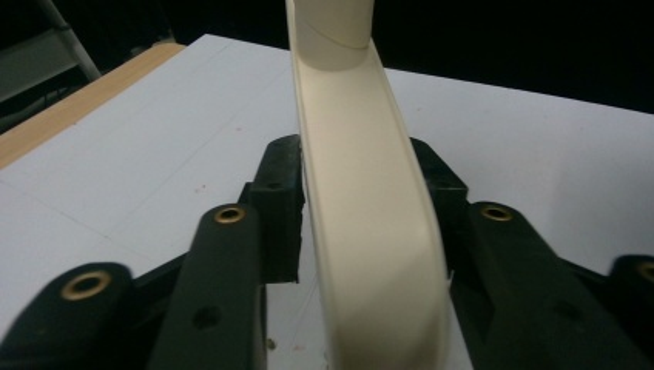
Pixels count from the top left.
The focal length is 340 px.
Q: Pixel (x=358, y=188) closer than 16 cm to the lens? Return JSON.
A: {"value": true}
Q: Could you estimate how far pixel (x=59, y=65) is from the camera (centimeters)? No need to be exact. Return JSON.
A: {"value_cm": 142}
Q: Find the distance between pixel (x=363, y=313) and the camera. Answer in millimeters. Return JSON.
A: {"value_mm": 63}
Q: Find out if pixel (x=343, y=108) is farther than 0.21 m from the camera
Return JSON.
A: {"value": false}
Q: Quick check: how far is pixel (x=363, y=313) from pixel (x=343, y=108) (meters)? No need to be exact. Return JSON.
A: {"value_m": 0.05}
